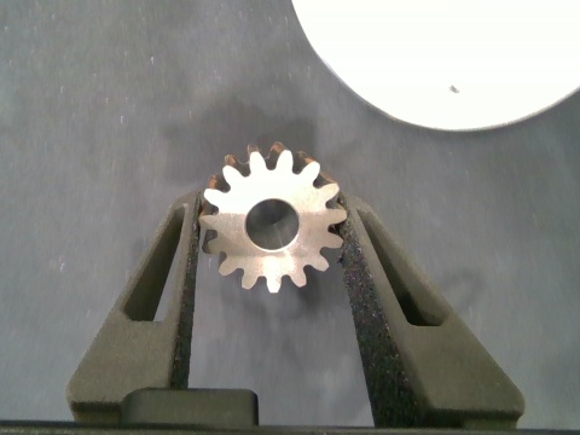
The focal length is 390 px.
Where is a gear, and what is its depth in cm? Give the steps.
Position in the image: (278, 245)
Edges: (242, 268), (308, 158)
Span in the image = sqrt((308 - 242)**2 + (268 - 158)**2) = 128 px
Actual span ~ 3.8 cm
Distance from the camera = focal length * actual span / span in the image = 390 * 3.8 / 128 = 11.6 cm
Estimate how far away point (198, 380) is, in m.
0.178
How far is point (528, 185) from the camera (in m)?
0.163
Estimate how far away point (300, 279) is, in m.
0.120
